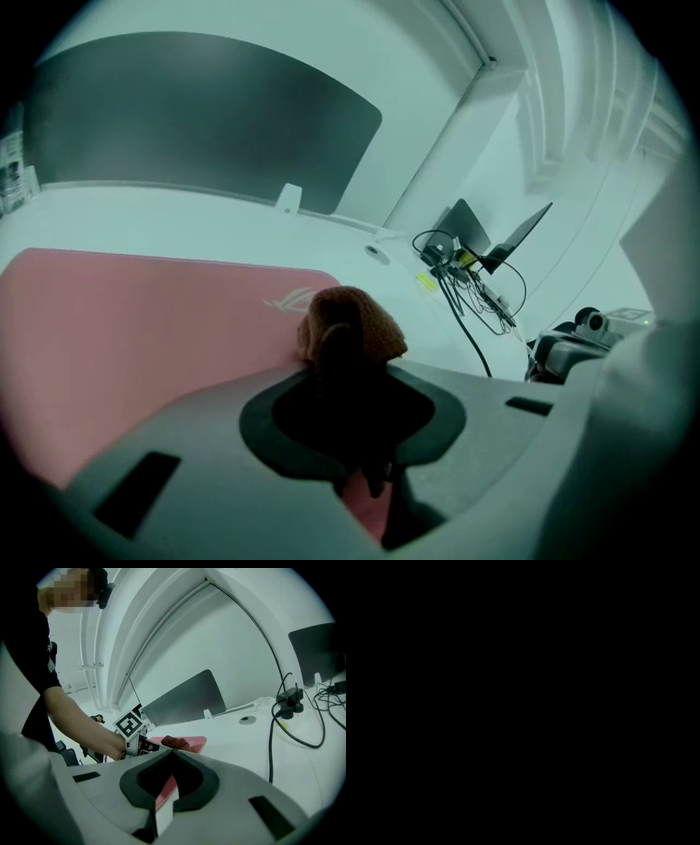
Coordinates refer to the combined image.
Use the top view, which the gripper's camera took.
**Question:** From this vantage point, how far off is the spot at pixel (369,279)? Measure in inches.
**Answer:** From where the picture was taken, the spot at pixel (369,279) is about 10.5 inches away.

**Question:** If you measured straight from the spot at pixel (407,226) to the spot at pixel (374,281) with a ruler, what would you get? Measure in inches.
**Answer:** The spot at pixel (407,226) and the spot at pixel (374,281) are 21.8 inches apart.

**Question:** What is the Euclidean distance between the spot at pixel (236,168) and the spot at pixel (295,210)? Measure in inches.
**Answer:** Measured point to point, the spot at pixel (236,168) and the spot at pixel (295,210) are 5.1 inches apart.

